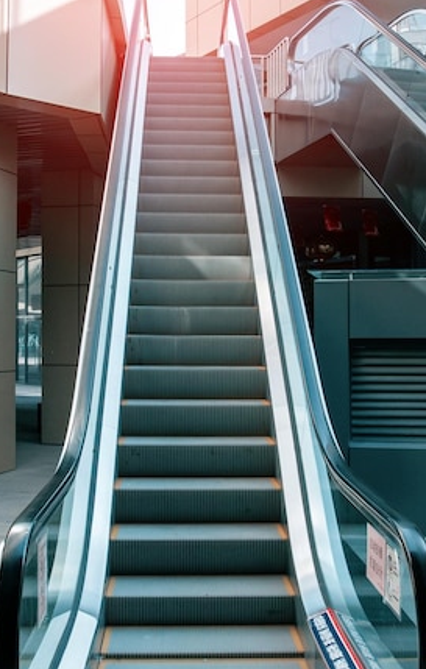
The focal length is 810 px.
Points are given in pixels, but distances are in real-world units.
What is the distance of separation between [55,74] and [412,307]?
472 cm

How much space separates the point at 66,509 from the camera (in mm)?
3324

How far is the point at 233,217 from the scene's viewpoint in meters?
6.55

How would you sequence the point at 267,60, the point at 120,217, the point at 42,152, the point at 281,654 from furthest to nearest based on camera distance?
the point at 267,60 > the point at 42,152 > the point at 120,217 > the point at 281,654

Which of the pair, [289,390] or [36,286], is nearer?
[289,390]

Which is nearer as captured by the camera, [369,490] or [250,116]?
[369,490]

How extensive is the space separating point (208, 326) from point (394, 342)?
1.30 meters

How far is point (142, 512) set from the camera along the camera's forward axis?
13.6ft

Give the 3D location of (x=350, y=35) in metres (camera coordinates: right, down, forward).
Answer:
(1.86, -4.07, 10.84)

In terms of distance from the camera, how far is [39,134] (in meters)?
9.63

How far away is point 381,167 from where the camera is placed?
9218mm

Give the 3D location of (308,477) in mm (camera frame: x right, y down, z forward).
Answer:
(460, 692, 3921)

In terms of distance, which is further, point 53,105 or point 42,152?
point 42,152

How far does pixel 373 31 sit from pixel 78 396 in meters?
7.79

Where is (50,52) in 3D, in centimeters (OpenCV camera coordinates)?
(-166, -289, 818)

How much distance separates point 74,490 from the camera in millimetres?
3519

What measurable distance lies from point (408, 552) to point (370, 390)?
132 inches

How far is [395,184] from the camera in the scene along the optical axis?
28.8ft

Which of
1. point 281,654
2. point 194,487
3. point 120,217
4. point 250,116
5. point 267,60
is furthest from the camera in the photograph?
point 267,60

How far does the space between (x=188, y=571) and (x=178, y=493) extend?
414 mm

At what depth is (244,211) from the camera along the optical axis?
262 inches

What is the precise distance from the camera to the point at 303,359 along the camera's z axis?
14.2 feet

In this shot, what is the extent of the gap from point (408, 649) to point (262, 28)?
64.8ft
